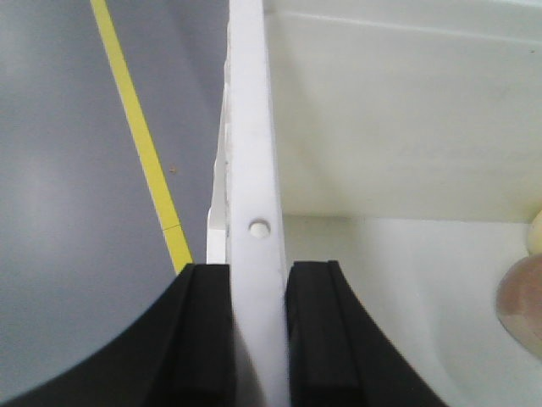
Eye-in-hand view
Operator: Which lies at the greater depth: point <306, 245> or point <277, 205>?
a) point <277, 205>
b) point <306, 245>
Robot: b) point <306, 245>
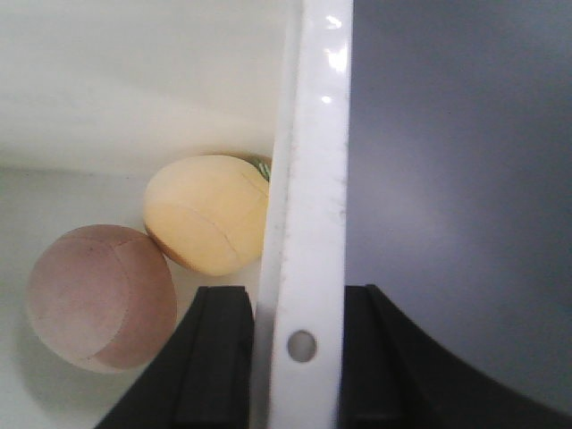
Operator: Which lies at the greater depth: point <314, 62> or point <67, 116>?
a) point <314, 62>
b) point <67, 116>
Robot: b) point <67, 116>
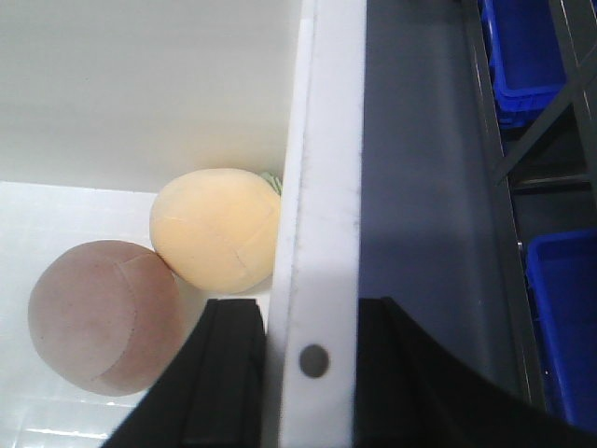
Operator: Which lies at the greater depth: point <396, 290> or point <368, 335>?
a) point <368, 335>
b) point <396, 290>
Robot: b) point <396, 290>
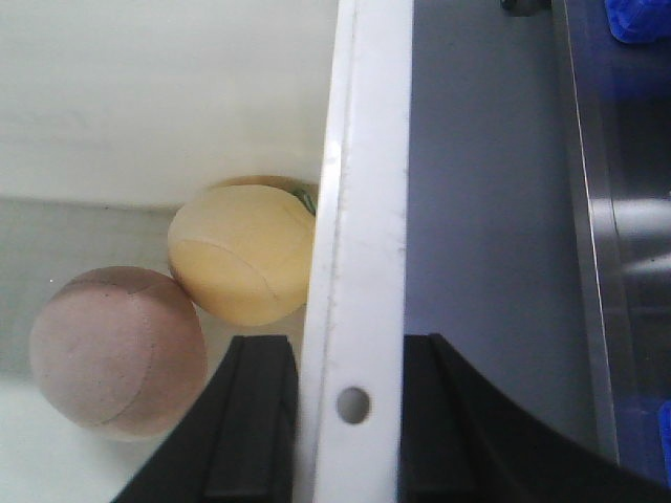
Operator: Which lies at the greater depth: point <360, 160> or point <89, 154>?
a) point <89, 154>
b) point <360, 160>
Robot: a) point <89, 154>
